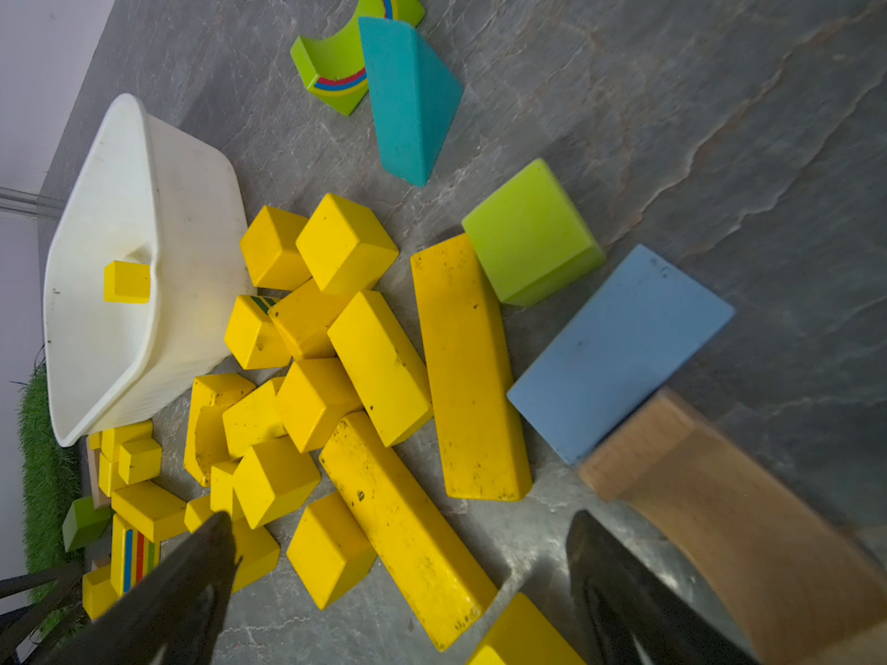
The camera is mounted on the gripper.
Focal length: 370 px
Query: Which would survive longer if the image were gradually cropped from the left: the yellow cube at [344, 243] or the blue block at [651, 317]?
Result: the blue block
Query: If pixel size alone were used to judge real size, would that method underestimate or overestimate the blue block at [651, 317] relative to the yellow cube at [344, 243]?
Result: overestimate
Query: On a round trip from its current spot to the blue block at [651, 317] and back, does the gripper's return leg head left in the camera view?
Result: yes
Query: Gripper's leading side when heading for the green cube at [536, 247], camera view: right or left?
Result: right
Query: Measured horizontally, which is nearer the left border of the photo: the green cube at [536, 247] or the yellow cube at [344, 243]?
Result: the yellow cube
